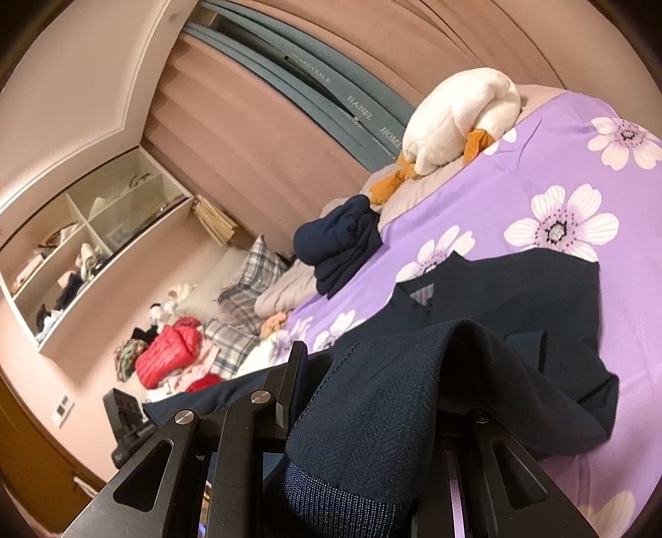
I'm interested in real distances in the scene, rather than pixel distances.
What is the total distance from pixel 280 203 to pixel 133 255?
1.105 m

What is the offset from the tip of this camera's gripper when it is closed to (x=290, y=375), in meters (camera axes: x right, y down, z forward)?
(-0.016, -0.001, -0.036)

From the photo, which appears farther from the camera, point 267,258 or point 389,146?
point 267,258

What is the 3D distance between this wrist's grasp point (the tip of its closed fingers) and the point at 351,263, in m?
0.701

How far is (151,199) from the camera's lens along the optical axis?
1617 mm

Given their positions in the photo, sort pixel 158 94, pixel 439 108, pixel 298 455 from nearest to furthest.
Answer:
pixel 298 455 → pixel 439 108 → pixel 158 94

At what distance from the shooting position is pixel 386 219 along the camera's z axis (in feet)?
2.547

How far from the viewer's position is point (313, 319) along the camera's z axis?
0.880 meters

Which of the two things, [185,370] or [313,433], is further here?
[185,370]

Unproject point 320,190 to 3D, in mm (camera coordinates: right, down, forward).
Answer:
(-55, -585, 1545)

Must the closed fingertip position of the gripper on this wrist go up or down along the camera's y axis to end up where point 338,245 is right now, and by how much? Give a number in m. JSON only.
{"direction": "up", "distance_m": 0.159}

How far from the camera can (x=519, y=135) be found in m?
0.429

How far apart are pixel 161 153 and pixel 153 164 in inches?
4.75

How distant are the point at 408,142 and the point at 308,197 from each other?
0.952 metres

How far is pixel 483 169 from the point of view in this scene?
0.525 metres

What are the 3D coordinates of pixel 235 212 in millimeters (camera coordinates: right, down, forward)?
(-721, -544, 1818)

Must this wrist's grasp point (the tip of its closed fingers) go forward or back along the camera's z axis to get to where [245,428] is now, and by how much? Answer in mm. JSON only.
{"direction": "back", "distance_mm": 65}

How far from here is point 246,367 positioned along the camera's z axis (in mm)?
966

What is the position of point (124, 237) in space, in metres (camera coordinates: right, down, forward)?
(-1.384, -0.311, 1.296)

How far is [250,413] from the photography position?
71 mm

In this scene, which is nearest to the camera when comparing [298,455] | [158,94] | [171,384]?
[298,455]

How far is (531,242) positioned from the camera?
315mm

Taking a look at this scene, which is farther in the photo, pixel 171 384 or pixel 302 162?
pixel 302 162

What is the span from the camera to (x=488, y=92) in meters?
0.441

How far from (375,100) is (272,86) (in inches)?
23.58

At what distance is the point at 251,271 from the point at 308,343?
86.9 centimetres

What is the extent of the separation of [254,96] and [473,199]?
1.374 meters
